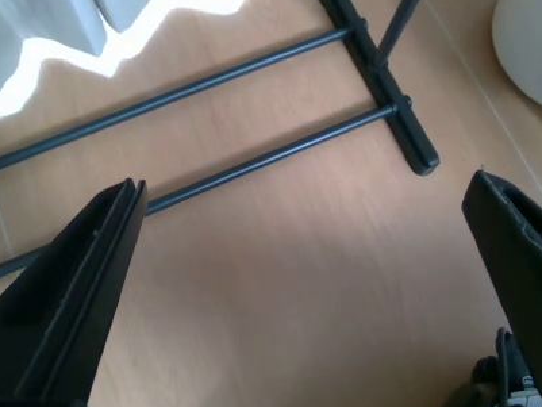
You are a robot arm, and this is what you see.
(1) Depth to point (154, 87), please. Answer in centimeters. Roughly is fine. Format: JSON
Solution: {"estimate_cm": 76}
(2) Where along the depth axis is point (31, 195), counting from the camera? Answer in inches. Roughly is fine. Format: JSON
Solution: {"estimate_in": 27}
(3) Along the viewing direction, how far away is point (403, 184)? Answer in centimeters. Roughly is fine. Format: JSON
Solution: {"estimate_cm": 73}
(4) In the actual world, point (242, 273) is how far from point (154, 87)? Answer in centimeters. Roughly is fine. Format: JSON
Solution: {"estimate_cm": 35}
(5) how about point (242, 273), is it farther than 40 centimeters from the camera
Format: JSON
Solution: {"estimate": true}
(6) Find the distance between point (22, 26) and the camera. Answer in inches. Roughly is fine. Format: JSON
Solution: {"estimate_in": 27}
